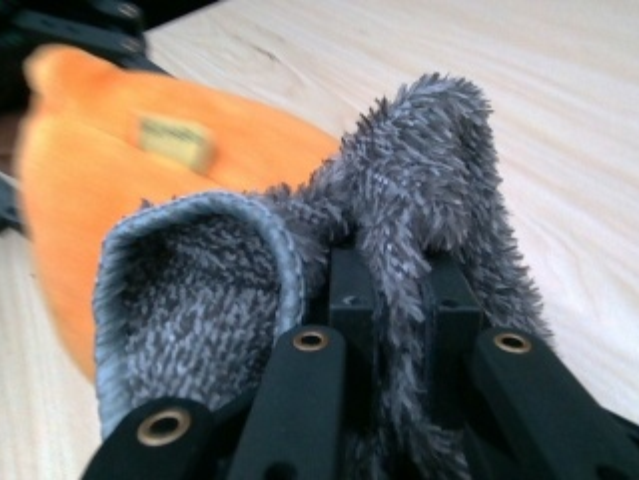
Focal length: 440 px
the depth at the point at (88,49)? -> ~18.6 centimeters
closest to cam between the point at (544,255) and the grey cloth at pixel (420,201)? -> the grey cloth at pixel (420,201)
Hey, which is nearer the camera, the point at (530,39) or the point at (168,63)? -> the point at (530,39)
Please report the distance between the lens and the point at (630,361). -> ~15.5 centimeters
